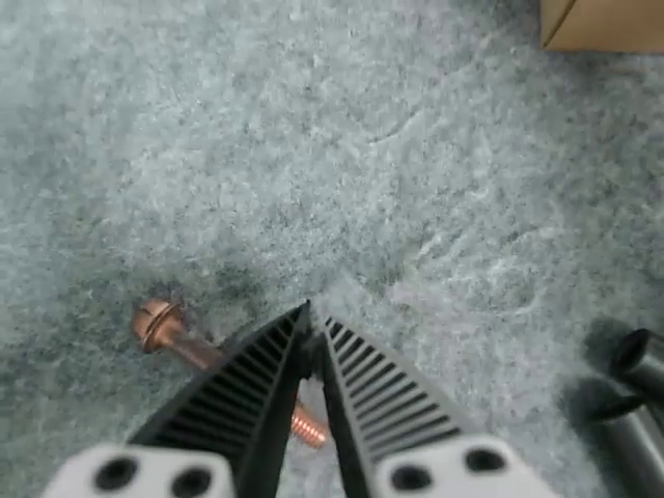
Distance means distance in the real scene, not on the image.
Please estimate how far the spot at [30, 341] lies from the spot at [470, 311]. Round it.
~0.15 metres
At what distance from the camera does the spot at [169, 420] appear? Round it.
It's roughly 0.09 metres from the lens.
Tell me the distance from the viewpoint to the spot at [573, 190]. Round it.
It's about 0.16 metres away.
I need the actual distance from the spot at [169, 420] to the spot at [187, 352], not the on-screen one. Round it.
My estimate is 0.07 metres.
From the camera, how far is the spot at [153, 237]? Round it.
Close to 0.17 metres.
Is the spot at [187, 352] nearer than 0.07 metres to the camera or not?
Nope.
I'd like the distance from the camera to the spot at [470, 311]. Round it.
It's about 0.16 metres away.
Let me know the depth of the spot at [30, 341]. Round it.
Depth: 0.17 metres.
